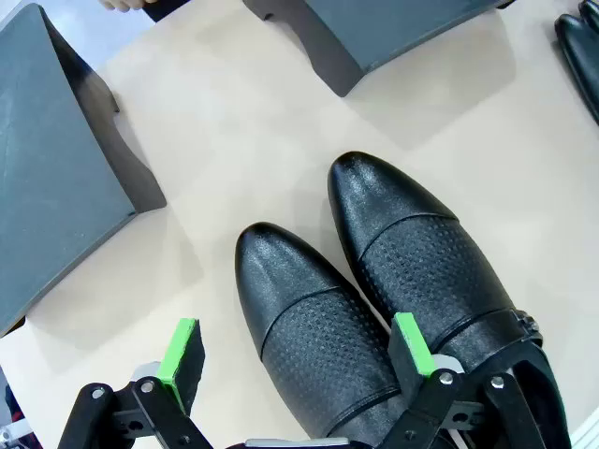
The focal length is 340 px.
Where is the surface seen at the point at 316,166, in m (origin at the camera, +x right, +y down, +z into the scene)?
(0.014, -0.049, 0.262)

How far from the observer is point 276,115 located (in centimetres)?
27.2

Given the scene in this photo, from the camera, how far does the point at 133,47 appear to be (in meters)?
0.301

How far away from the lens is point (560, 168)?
0.241 metres

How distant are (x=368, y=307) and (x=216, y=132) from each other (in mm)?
187

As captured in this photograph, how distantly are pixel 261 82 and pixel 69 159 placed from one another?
0.171m

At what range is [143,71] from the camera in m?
0.294

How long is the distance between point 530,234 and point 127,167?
328 mm

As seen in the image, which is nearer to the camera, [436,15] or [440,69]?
[436,15]

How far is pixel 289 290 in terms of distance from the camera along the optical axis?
20.5 cm

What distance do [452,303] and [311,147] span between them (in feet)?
0.527

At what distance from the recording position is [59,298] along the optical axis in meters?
0.271

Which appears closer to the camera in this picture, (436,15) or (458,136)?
(436,15)

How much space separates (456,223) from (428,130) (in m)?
0.090

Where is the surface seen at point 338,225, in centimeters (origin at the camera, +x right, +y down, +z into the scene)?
(2.7, -0.3, 22.7)

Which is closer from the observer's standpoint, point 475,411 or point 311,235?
point 475,411

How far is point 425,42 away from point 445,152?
0.113 m

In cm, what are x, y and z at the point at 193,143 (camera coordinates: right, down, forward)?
(-9.1, -7.4, 27.6)

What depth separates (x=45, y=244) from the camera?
199mm

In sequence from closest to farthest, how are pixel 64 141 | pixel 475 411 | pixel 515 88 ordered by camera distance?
1. pixel 475 411
2. pixel 64 141
3. pixel 515 88

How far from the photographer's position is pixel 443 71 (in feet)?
0.861

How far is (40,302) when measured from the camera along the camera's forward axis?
273mm

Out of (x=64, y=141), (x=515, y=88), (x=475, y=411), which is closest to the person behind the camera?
(x=475, y=411)
